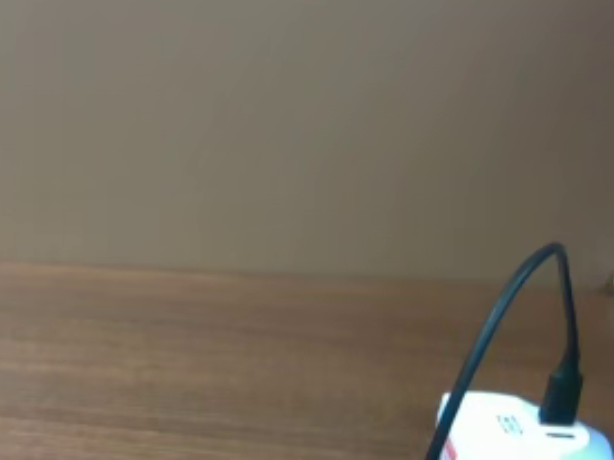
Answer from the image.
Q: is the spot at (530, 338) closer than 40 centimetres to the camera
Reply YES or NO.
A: NO
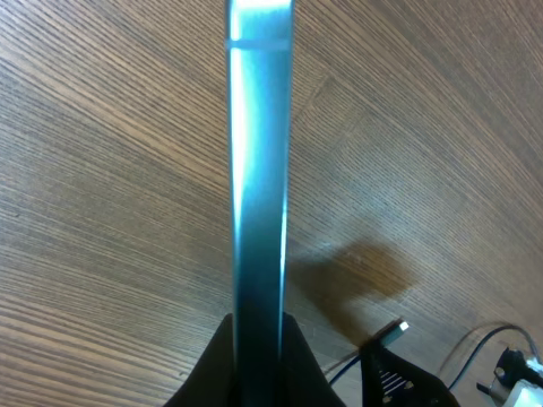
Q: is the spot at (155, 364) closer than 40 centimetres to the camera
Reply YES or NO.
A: YES
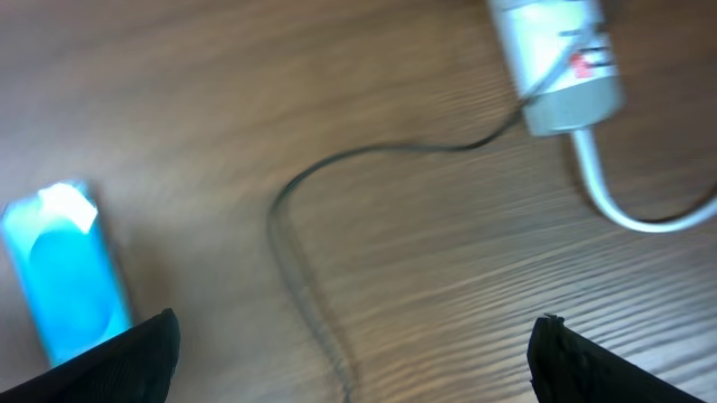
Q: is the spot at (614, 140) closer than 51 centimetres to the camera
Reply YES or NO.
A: YES
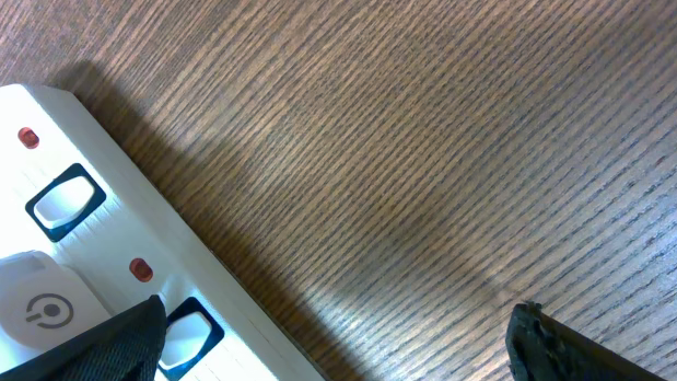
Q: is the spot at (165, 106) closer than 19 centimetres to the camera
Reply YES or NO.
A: YES
